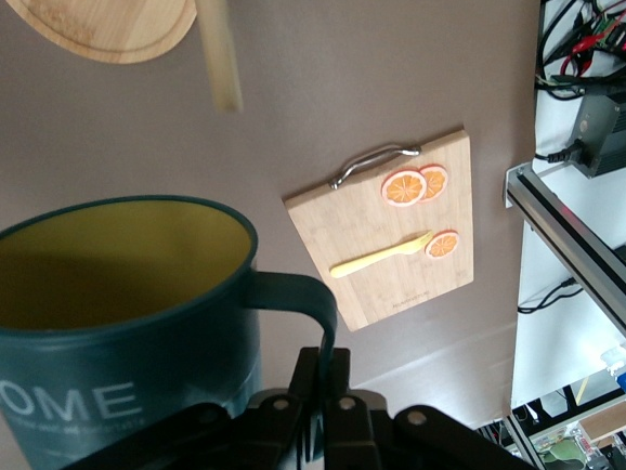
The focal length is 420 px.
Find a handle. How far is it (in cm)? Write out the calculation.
Location: (383, 154)
Endpoints: (333, 178), (414, 145)
Apparent size = √((414 − 333)² + (178 − 145)²) = 87 px
Actual size ≈ 10.6 cm
Distance from the camera = focal length × actual size / apparent size = 420 × 10.6 / 87 = 51.2 cm
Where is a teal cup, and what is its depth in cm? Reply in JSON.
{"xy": [133, 297], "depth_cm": 16.8}
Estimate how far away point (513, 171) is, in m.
0.59
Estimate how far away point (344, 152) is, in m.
0.49
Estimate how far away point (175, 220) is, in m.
0.17
